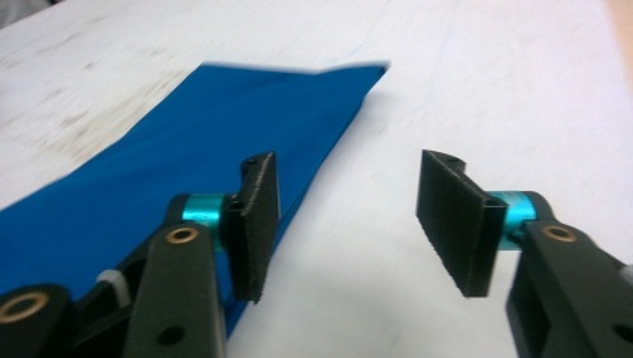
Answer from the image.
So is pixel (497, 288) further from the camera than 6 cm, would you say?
yes

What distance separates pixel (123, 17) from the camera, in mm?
473 mm

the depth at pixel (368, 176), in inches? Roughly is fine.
7 in

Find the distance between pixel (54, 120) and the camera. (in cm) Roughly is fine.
29 cm

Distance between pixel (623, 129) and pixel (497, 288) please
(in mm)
133 mm

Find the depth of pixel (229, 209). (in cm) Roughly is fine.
8 cm

